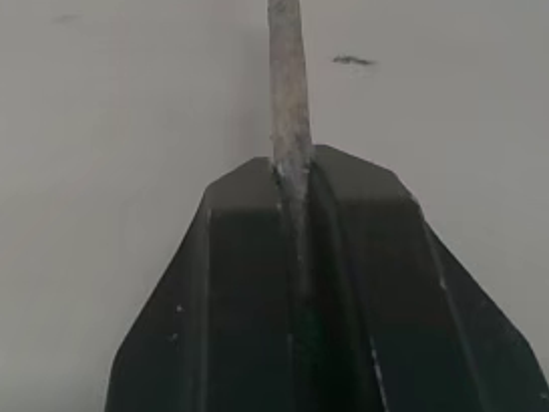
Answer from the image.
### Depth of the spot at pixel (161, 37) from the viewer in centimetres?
12.4

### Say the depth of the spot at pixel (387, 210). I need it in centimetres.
7.7

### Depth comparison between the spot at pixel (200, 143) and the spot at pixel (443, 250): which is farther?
spot at pixel (200, 143)

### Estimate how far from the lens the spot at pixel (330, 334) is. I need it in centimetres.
7.3

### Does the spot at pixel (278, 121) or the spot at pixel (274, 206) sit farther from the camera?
spot at pixel (278, 121)

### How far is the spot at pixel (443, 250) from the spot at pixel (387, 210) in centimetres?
0.6

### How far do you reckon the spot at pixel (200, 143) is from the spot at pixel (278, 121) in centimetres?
2.0

